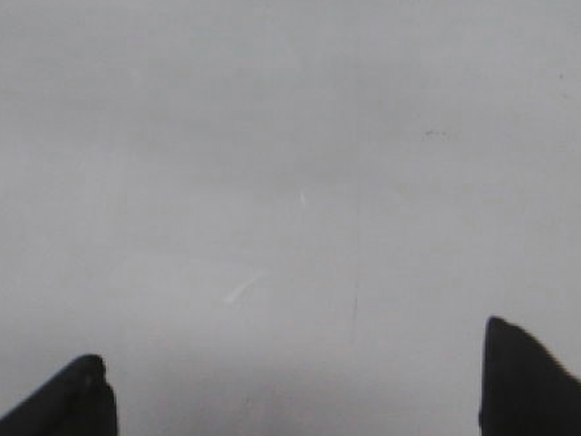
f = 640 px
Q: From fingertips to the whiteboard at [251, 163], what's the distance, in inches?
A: approx 7 in
